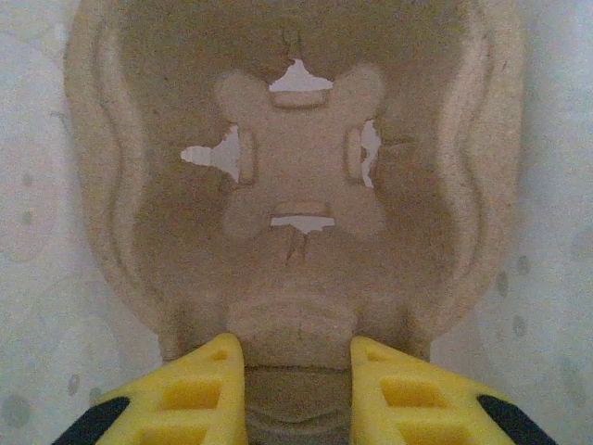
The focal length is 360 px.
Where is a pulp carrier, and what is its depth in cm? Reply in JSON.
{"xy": [296, 190], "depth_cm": 12.4}
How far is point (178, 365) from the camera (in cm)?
7.5
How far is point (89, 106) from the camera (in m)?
0.084
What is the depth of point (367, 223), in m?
0.119
